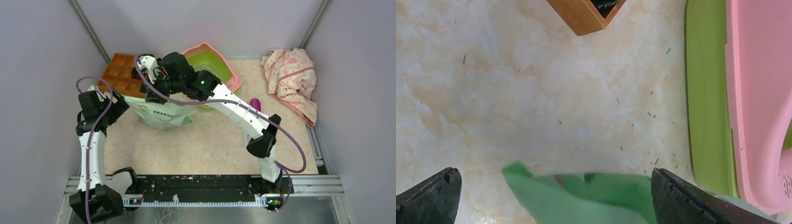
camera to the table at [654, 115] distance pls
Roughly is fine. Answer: About 455 mm from the camera.
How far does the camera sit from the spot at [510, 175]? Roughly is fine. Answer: About 308 mm from the camera.
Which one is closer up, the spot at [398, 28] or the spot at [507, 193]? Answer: That's the spot at [398, 28].
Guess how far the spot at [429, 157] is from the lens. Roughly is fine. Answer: Approximately 283 mm.
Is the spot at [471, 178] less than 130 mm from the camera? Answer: no
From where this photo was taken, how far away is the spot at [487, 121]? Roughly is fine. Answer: 315 mm or so.
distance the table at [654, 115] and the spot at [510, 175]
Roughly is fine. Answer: I get 224 mm.
